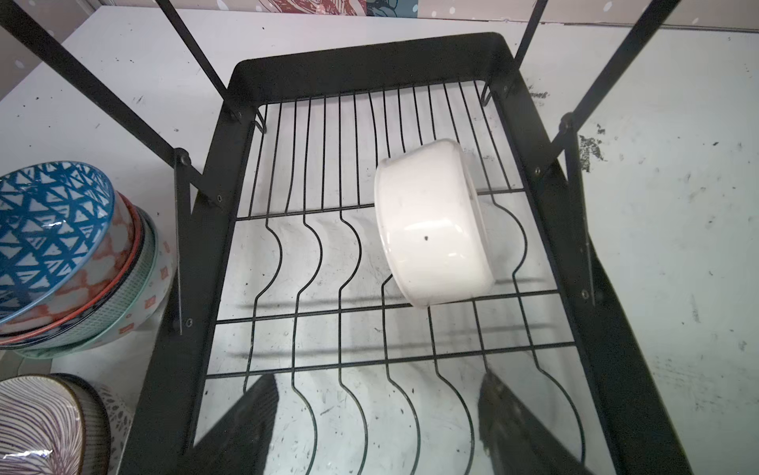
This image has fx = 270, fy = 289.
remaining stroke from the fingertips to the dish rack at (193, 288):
99 mm
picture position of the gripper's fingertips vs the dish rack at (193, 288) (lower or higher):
lower
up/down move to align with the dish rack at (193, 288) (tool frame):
down 35 mm
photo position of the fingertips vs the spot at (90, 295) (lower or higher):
lower
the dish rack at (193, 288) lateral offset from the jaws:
left 135 mm
